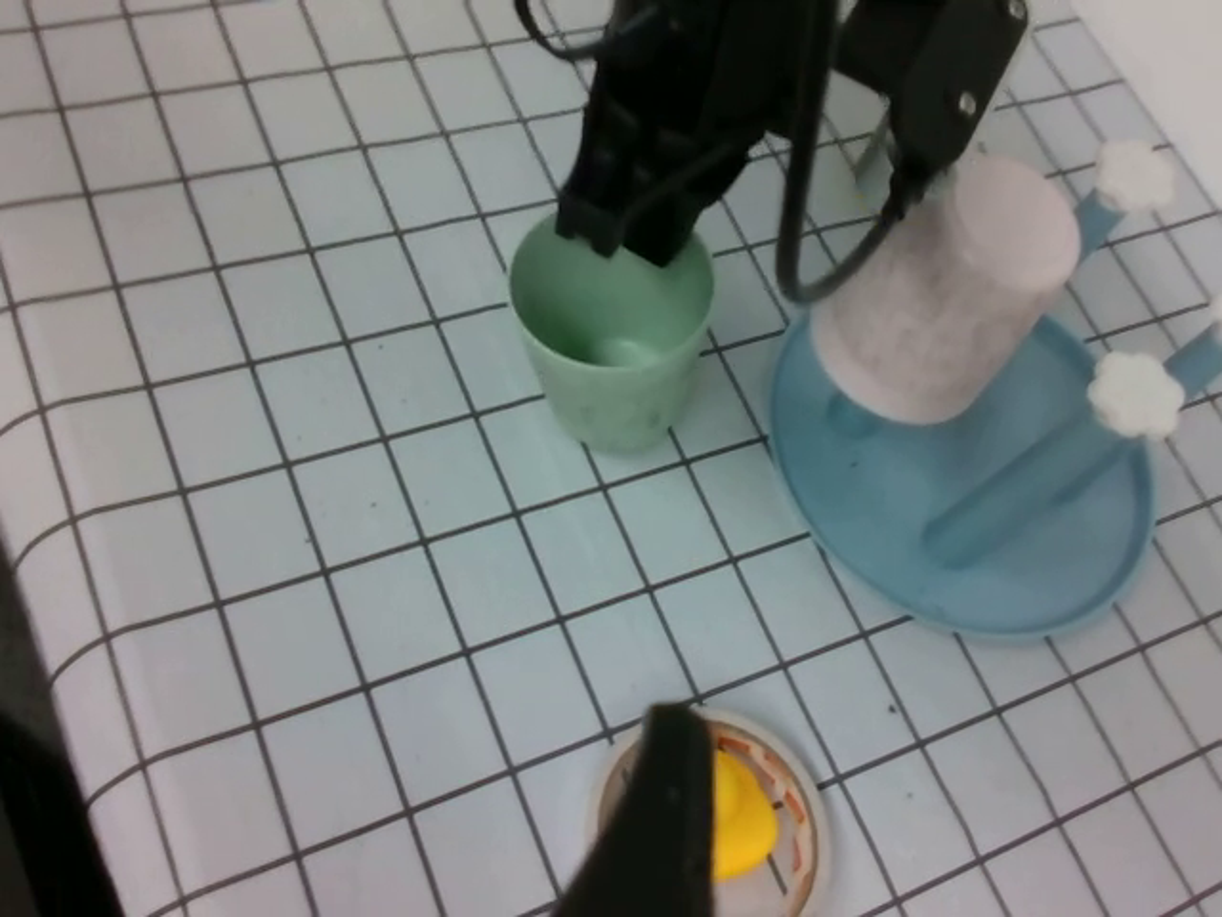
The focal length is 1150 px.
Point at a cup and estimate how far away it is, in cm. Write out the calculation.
Location: (613, 325)
Endpoints: (519, 325), (697, 351)
Span in pixels = √((697 − 519)² + (351 − 325)²) = 180 px
Physical span ≈ 7.0 cm
Depth = focal length × physical span / span in pixels = 1150 × 7.0 / 180 = 44.7 cm
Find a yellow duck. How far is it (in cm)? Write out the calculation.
Location: (745, 820)
Endpoints: (745, 872), (747, 767)
Span in pixels = √((747 − 745)² + (872 − 767)²) = 105 px
Physical span ≈ 3.6 cm
Depth = focal length × physical span / span in pixels = 1150 × 3.6 / 105 = 39.4 cm
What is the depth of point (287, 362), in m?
0.480
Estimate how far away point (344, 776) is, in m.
0.413
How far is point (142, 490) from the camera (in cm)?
44.6
